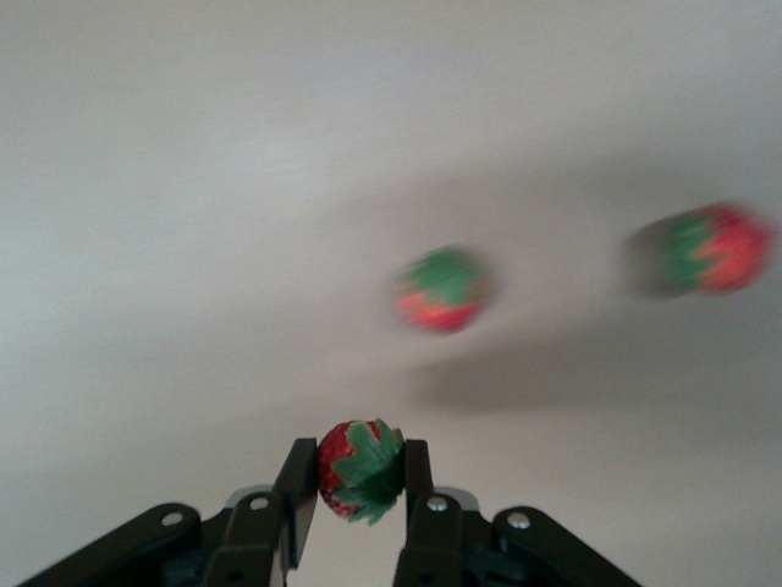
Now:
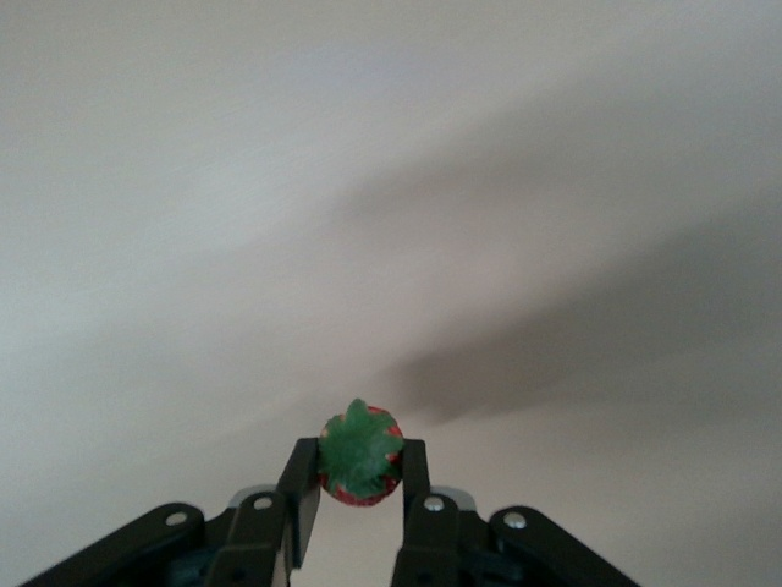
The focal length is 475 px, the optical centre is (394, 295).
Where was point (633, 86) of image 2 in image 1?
[320, 174]
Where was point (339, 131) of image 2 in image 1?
[92, 184]
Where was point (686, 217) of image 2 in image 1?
[369, 286]
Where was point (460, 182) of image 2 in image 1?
[189, 238]
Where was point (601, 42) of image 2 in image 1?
[293, 135]
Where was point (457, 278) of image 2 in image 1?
[191, 316]
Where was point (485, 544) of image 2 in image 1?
on the gripper
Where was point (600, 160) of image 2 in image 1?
[298, 232]
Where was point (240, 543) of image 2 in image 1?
on the gripper
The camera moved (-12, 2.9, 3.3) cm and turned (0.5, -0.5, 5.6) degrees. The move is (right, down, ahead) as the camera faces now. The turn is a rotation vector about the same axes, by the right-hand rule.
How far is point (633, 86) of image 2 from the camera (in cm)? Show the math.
In image 1: (320, 174)
Lens distortion: small
With the camera's turn undone = (320, 174) rotated by (-0.5, 0.5, -5.6) degrees = (313, 186)
Parallax in x = 313 - 633 = -320 px
Pixels from centre = 313 - 394 = -81 px
Depth = (focal length * move right - pixels from centre * move ahead) / parallax = (475 * (-12) - (-81) * 3.3) / (-320) = (-5700 - (-267.3)) / (-320) = -5432.7 / (-320) = 17.0 cm
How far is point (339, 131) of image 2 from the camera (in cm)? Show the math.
In image 1: (92, 184)
Lens distortion: small
With the camera's turn undone = (92, 184) rotated by (-0.5, 0.5, -5.6) degrees = (89, 219)
Parallax in x = 89 - 339 = -250 px
Pixels from centre = 89 - 394 = -305 px
Depth = (focal length * move right - pixels from centre * move ahead) / parallax = (475 * (-12) - (-305) * 3.3) / (-250) = (-5700 - (-1006.5)) / (-250) = -4693.5 / (-250) = 18.8 cm
